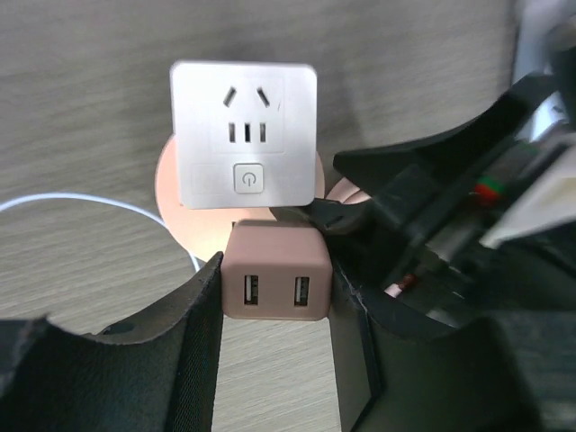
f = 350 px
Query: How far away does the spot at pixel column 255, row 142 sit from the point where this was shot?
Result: 14.9 cm
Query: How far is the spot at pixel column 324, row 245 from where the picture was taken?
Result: 13.6 cm
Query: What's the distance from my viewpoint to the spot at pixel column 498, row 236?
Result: 10.1 cm
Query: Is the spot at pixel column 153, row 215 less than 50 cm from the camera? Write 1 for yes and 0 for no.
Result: 1
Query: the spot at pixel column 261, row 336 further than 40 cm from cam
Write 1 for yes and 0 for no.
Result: 0
